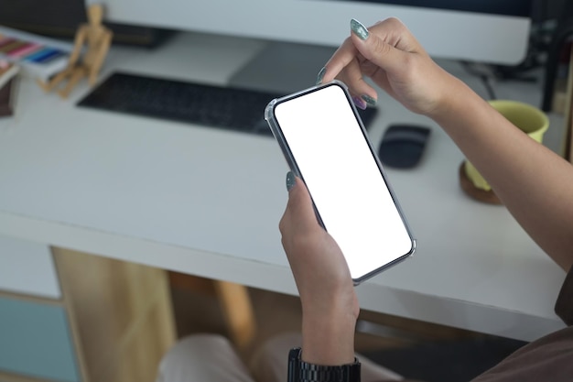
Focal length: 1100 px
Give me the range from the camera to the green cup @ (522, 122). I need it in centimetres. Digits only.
114.5
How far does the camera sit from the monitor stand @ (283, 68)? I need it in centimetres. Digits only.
137.8
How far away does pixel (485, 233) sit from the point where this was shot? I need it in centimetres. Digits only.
106.6
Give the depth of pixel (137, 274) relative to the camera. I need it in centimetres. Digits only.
140.8
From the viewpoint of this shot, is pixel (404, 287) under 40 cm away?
No
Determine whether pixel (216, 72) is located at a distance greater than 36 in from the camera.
Yes
